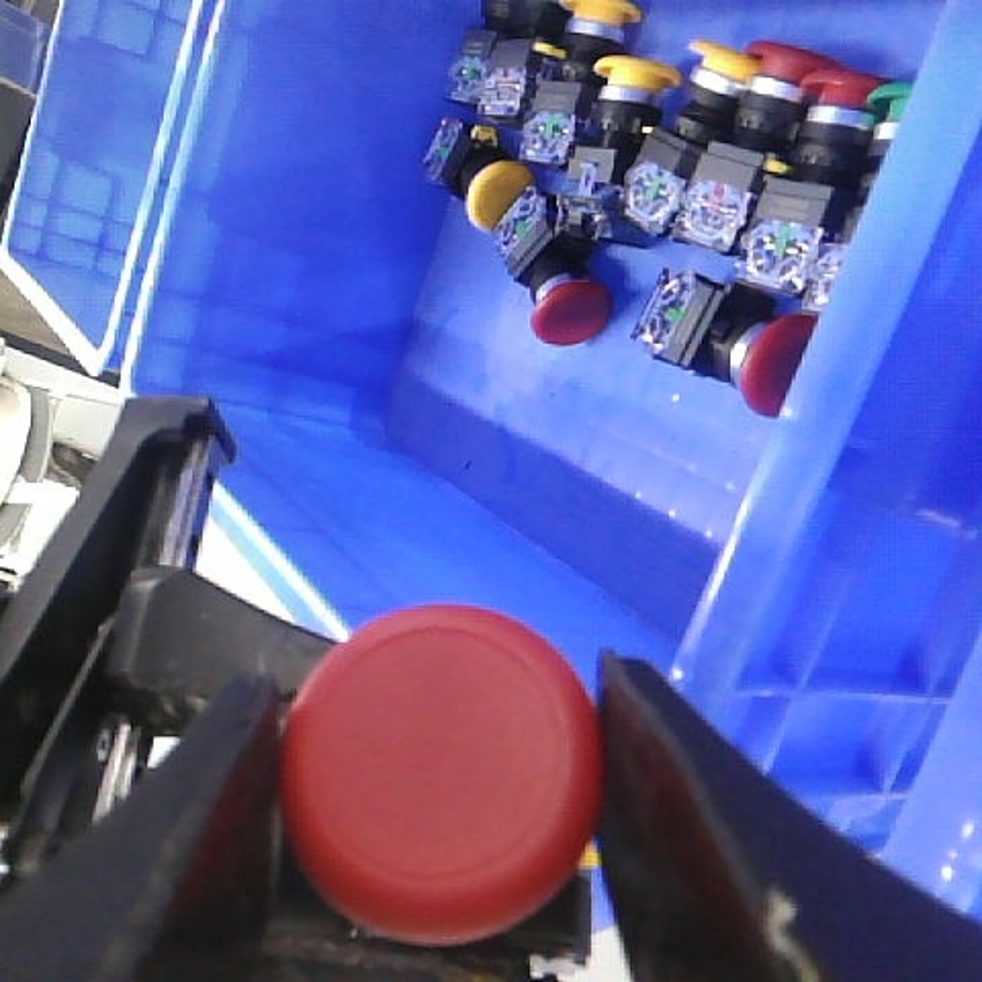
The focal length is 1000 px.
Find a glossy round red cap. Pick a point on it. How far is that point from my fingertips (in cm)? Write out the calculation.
Where the fingertips would meet: pixel (439, 741), depth ~ 11.7 cm
Glossy round red cap: pixel (442, 766), depth ~ 10.3 cm
Ahead = object depth - fingertip depth = 10.3 - 11.7 = -1.4 cm
Right of the fingertips ~ 0.0 cm
Down from the fingertips ~ -0.1 cm
Total distance = sqrt(ahead**2 + right**2 + down**2) = sqrt((-1.4)**2 + 0.0**2 + (-0.1)**2) = 1.4 cm
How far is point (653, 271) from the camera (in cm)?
41.1
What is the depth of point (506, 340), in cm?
50.2
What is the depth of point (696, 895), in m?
0.079
